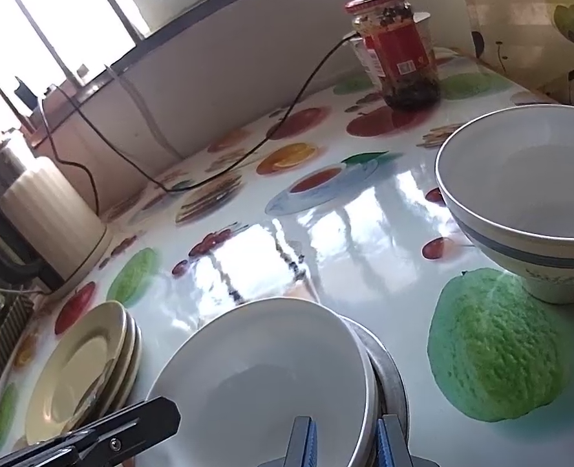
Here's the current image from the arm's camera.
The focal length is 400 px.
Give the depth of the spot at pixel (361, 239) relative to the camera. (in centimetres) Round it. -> 28 centimeters.
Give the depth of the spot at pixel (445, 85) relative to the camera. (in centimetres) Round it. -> 44 centimeters.
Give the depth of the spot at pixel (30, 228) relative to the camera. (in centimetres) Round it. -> 48 centimeters.
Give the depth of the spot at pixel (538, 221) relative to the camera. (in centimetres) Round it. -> 18 centimeters.
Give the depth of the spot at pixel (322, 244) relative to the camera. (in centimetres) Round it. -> 29 centimeters.
